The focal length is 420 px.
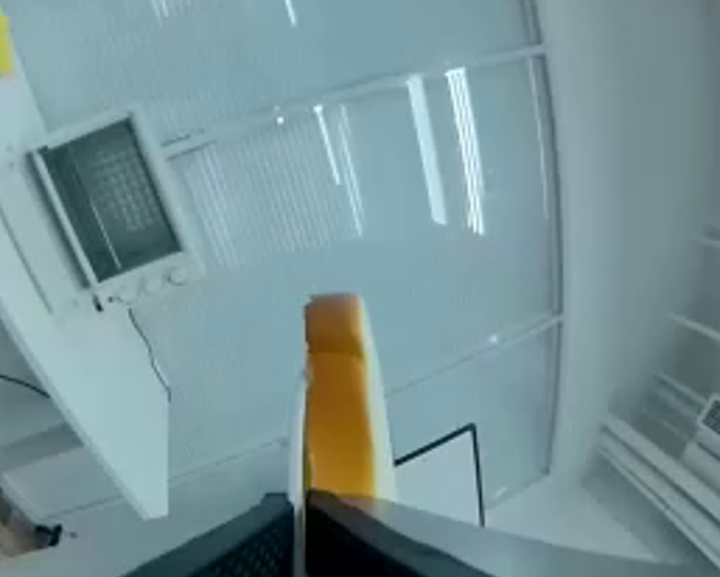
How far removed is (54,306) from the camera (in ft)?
1.83

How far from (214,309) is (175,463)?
57.5 cm

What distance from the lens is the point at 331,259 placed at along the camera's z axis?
117.9 centimetres

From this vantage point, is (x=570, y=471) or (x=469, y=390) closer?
(x=469, y=390)

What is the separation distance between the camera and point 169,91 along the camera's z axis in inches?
34.31

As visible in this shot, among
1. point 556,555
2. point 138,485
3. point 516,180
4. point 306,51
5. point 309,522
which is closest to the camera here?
point 556,555

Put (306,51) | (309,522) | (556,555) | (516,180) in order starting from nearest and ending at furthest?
1. (556,555)
2. (309,522)
3. (306,51)
4. (516,180)

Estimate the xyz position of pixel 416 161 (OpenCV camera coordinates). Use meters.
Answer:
(0.161, -0.353, 1.161)

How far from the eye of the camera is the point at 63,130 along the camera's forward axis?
63.4 centimetres

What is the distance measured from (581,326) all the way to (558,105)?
2.706 ft

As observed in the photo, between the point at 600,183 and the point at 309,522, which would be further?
the point at 600,183

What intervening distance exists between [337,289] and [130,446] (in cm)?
70.9

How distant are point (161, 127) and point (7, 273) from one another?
0.58 m

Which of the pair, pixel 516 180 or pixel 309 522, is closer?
pixel 309 522

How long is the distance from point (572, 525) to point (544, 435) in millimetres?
593

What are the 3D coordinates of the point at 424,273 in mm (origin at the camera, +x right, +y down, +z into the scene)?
(198, -47, 1302)

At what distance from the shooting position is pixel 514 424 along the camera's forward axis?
1696mm

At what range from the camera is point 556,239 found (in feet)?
4.72

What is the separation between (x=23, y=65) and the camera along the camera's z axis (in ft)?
2.35

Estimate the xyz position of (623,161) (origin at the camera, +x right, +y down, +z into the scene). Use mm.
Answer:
(941, -441, 1391)

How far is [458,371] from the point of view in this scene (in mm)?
1480

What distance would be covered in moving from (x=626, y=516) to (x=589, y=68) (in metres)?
2.06

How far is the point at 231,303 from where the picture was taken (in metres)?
1.12
